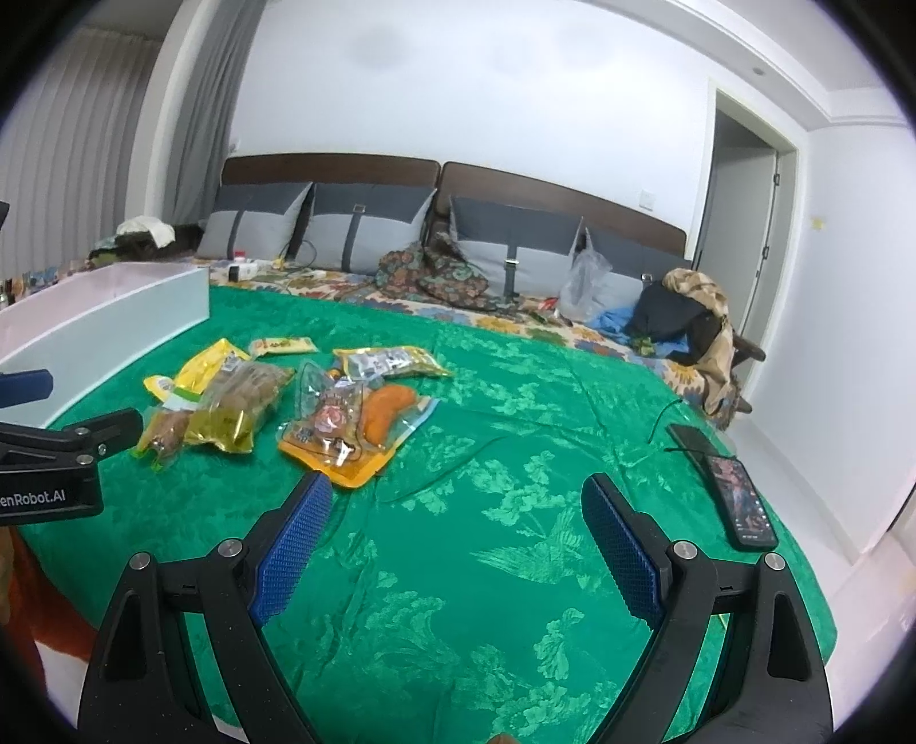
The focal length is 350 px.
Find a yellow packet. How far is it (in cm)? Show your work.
Position in the image: (367, 363)
Opposite edges: (341, 365), (435, 360)
Size in the image = √((435 - 341)² + (365 - 360)²) = 94 px
Physical size ≈ 12.8 cm
Depth = focal length × physical size / size in the image = 350 × 12.8 / 94 = 47.7 cm
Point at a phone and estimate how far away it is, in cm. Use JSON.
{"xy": [742, 513], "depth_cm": 28.2}
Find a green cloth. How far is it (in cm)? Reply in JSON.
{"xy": [456, 608], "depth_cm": 19.2}
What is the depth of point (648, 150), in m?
1.356
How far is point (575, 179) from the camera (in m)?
1.461
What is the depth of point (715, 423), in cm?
104.7
